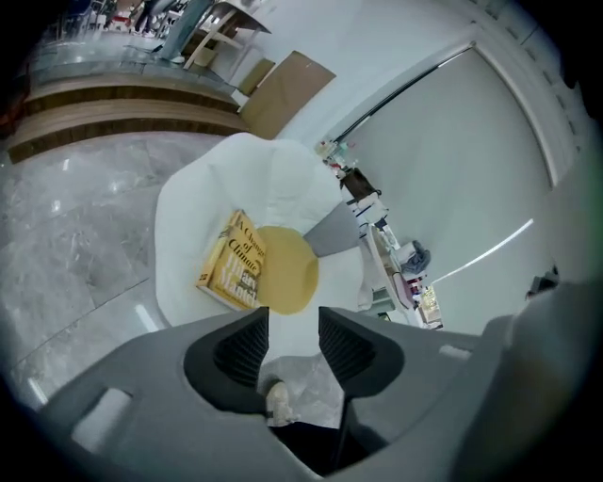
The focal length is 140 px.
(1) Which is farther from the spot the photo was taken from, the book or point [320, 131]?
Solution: point [320, 131]
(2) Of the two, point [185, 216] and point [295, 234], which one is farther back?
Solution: point [295, 234]
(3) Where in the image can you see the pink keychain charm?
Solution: I can't find the pink keychain charm in this picture.
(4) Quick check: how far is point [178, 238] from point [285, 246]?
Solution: approximately 38.8 cm
